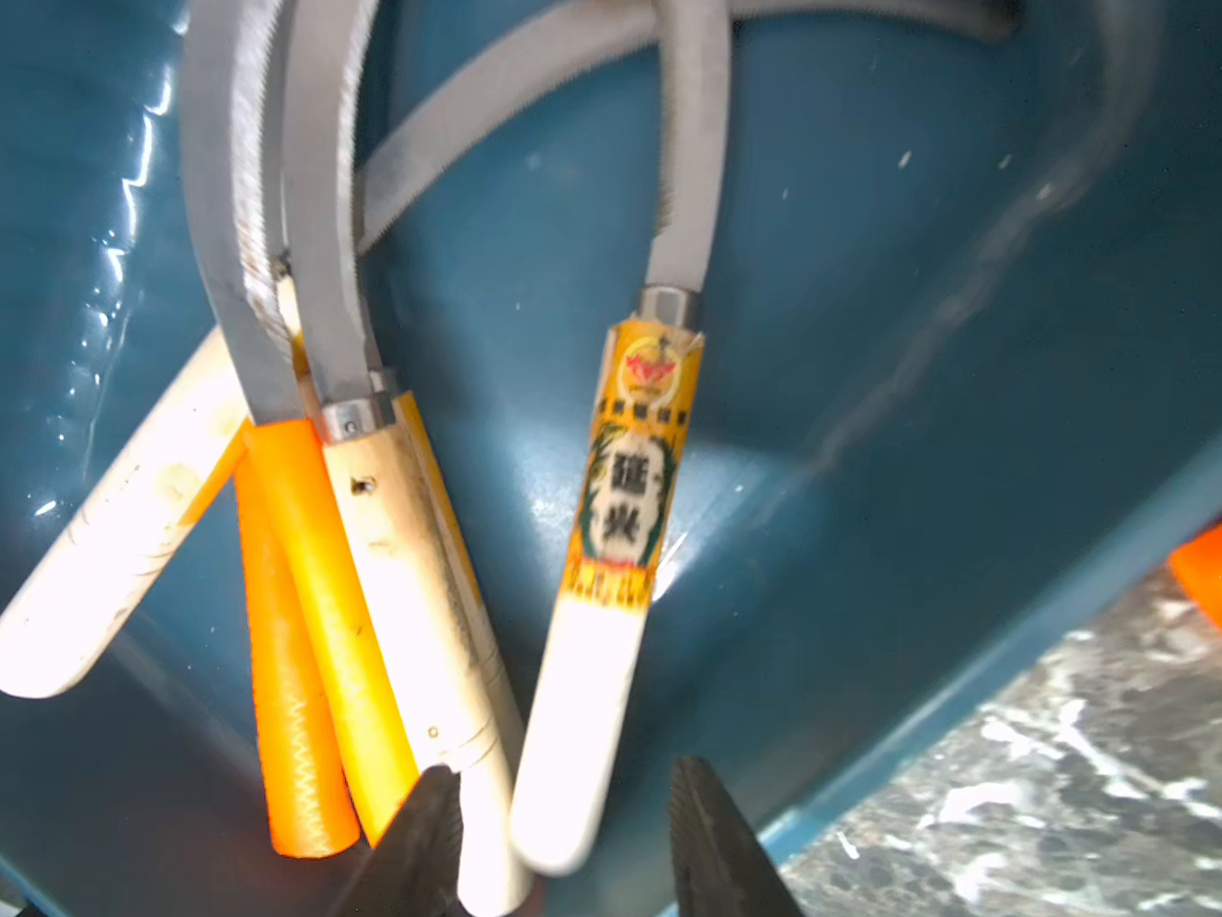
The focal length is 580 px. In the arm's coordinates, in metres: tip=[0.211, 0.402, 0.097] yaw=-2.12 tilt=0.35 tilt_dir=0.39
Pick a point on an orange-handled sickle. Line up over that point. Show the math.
Orange-handled sickle: pixel (285, 447)
Spot straight below the gripper: (615, 662)
Gap right in the image ~ -0.083 m
Gap up in the image ~ 0.041 m
Image right, in the arm's axes = (cos(yaw), sin(yaw)) = (cos(-2.12), sin(-2.12)) = (-0.522, -0.853)
Image up, in the arm's axes = (-sin(yaw), cos(yaw)) = (0.853, -0.522)
Move = gap right * image right + gap up * image up = -0.083 * (-0.522, -0.853) + 0.041 * (0.853, -0.522) = (0.078, 0.049) m
Target = tip + move = (0.211, 0.402) + (0.078, 0.049) = (0.289, 0.451) m
Length of the move = sqrt(0.078**2 + 0.049**2) = 0.092 m
Lined up before the move (within 0.02 m)? 0.092 >= 0.02, so no
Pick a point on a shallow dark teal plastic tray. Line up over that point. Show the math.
Shallow dark teal plastic tray: pixel (1045, 300)
Spot straight below the gripper: (615, 662)
Gap right in the image ~ 0.080 m
Gap up in the image ~ 0.074 m
Image right, in the arm's axes = (cos(yaw), sin(yaw)) = (cos(-2.12), sin(-2.12)) = (-0.522, -0.853)
Image up, in the arm's axes = (-sin(yaw), cos(yaw)) = (0.853, -0.522)
Move = gap right * image right + gap up * image up = 0.080 * (-0.522, -0.853) + 0.074 * (0.853, -0.522) = (0.021, -0.107) m
Target = tip + move = (0.211, 0.402) + (0.021, -0.107) = (0.232, 0.295) m
Length of the move = sqrt(0.021**2 + (-0.107)**2) = 0.109 m
Lined up before the move (within 0.02 m)? 0.109 >= 0.02, so no
